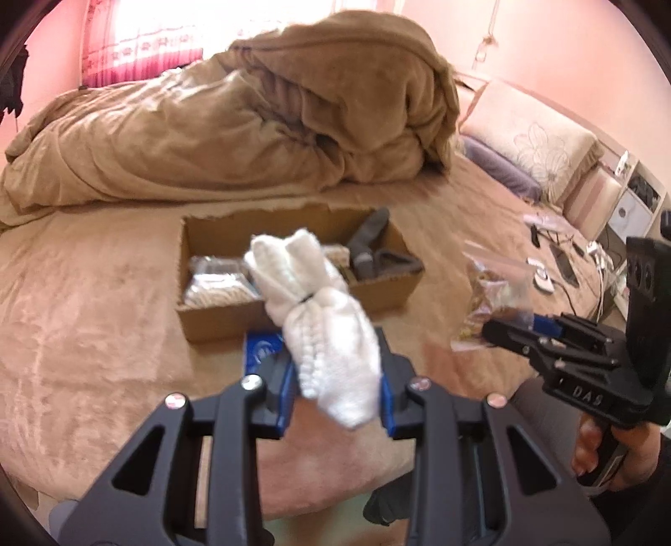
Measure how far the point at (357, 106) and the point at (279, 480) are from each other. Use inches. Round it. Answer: about 19in
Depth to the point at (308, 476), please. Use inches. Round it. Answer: about 7in
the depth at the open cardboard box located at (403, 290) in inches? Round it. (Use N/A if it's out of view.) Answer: about 11in
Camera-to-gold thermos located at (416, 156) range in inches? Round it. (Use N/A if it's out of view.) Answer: N/A
